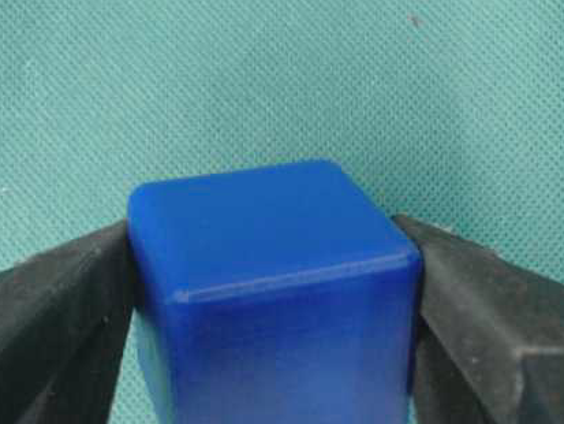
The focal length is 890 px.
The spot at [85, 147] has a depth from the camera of 0.193 meters.
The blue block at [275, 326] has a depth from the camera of 0.127 meters.
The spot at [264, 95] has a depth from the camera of 0.197 meters.
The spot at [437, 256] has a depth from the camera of 0.133 meters.
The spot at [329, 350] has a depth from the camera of 0.132 meters.
